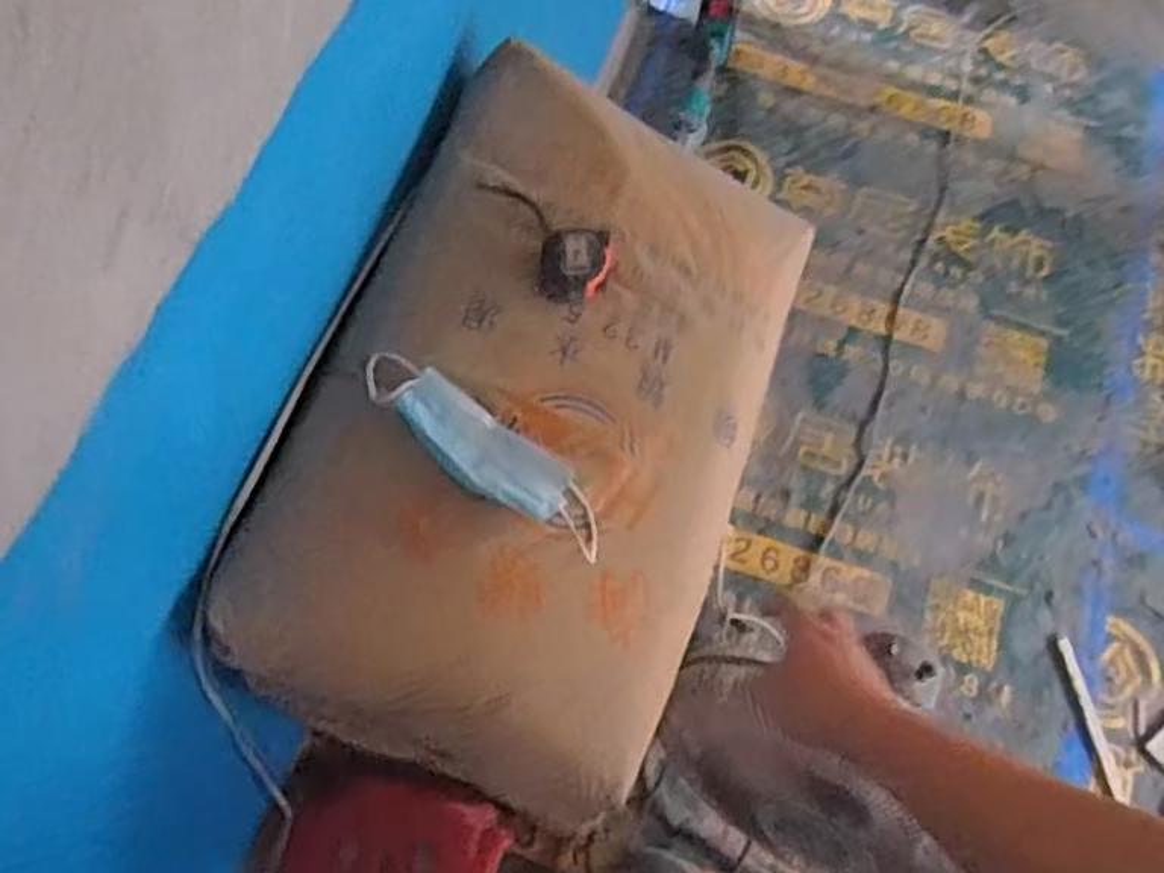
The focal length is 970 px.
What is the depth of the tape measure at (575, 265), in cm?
90.4
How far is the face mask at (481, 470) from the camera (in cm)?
84.3
